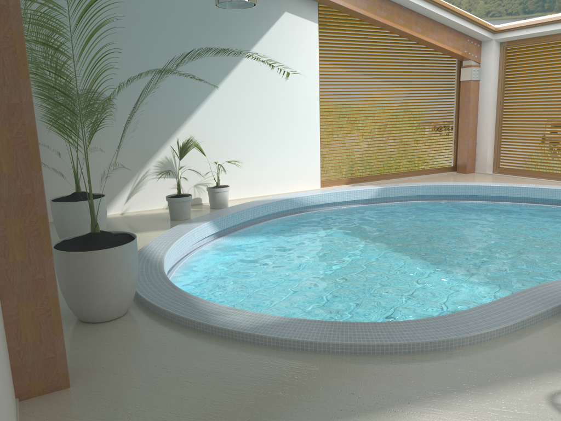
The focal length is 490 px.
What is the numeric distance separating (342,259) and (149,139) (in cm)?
405

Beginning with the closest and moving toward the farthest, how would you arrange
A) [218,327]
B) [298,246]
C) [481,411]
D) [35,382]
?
[481,411], [35,382], [218,327], [298,246]

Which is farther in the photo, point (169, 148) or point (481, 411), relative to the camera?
point (169, 148)

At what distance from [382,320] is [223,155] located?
17.5 feet

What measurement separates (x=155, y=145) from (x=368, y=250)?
4.09 m

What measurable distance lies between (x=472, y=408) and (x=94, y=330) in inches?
109

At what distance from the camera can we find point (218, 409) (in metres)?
2.77

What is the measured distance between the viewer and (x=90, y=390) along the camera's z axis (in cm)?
300

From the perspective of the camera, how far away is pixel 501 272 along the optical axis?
5.60m

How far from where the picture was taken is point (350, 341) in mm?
3349

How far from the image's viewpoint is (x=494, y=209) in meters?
8.97

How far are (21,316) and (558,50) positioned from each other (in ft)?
36.6

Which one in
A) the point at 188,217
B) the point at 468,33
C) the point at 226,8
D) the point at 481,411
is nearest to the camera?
the point at 481,411

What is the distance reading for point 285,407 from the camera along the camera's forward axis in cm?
277

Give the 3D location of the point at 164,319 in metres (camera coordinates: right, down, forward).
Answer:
(-0.95, 0.90, 4.00)

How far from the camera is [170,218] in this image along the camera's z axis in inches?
304

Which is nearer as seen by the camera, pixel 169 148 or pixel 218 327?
pixel 218 327

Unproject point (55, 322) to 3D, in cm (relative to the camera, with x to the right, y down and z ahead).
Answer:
(-136, 67, 293)

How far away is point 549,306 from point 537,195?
20.1 ft

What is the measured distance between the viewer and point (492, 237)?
707cm

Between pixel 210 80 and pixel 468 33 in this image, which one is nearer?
pixel 210 80

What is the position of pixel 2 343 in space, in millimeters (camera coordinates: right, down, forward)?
(-1411, 677, 2465)

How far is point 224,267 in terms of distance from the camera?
611 centimetres
